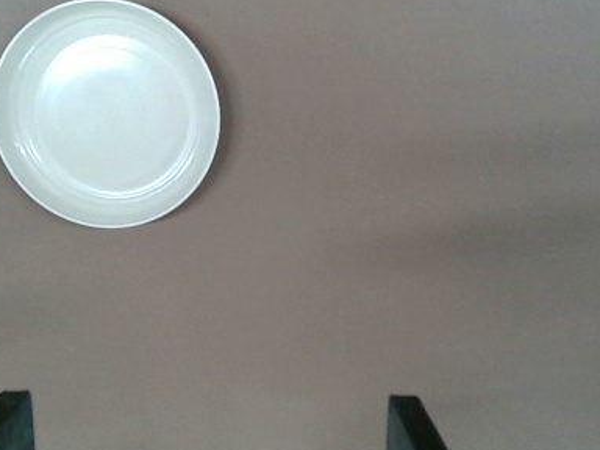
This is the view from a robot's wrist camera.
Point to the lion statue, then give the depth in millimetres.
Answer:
Not found.
